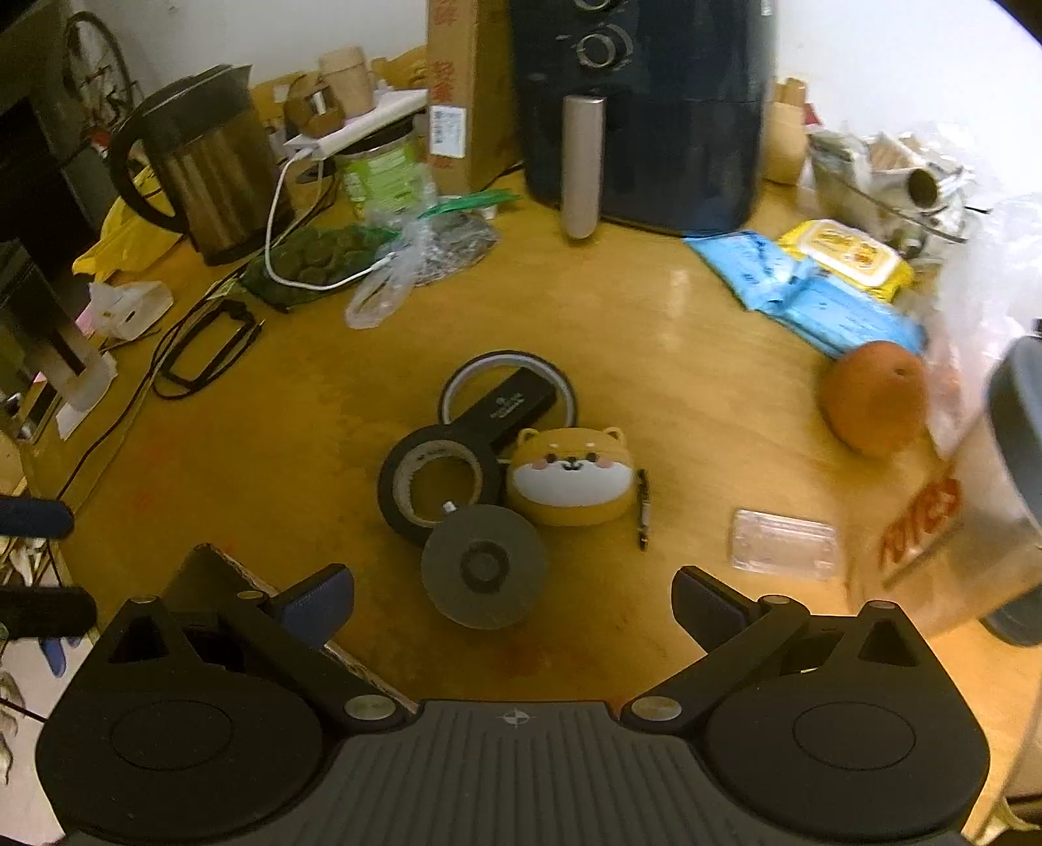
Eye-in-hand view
Were the kettle exchanged with an item placed at the very middle of the picture, in which direction, right or left, would the item be carried? -> Left
Panning which way, left or right, would be a mistake if you want the kettle centred in the shot? -> Right
Suppose the robot spins its wrist half a turn around the camera's viewing axis. Would the air fryer then appear right or left of the orange @ column 873, row 397? -> Right
If a sideways scanning beam hits the grey disc after the orange @ column 873, row 397, is it travelling toward the right or left? -> Left
